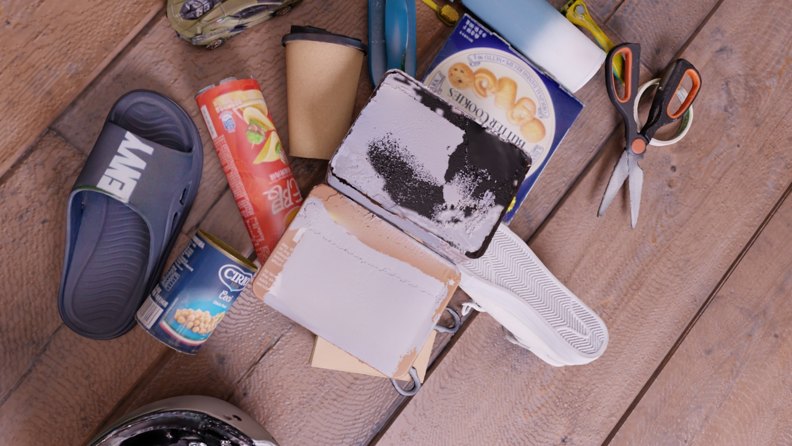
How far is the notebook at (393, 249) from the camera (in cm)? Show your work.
Edges: (326, 184), (326, 369)
Physical size across the line of sight: about 21.1 cm
Size in the image = 369 - 184 = 185 px
Focal length: about 570 px
Distance = focal length * physical size / size in the image = 570 * 21.1 / 185 = 65.0 cm
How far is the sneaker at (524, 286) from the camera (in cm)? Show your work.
Edges: (471, 259), (579, 365)
Physical size across the line of sight: about 17.6 cm
Size in the image = sqrt((579 - 471)^2 + (365 - 259)^2) = 151 px
Distance = focal length * physical size / size in the image = 570 * 17.6 / 151 = 66.4 cm
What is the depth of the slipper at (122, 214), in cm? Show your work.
Edges: (174, 100), (71, 330)
Physical size across the line of sight: about 25.6 cm
Size in the image = sqrt((174 - 71)^2 + (330 - 100)^2) = 252 px
Distance = focal length * physical size / size in the image = 570 * 25.6 / 252 = 57.9 cm
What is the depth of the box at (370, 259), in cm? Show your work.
Edges: (463, 112), (321, 337)
Physical size across the line of sight: about 26.6 cm
Size in the image = sqrt((463 - 321)^2 + (337 - 112)^2) = 266 px
Distance = focal length * physical size / size in the image = 570 * 26.6 / 266 = 57.0 cm
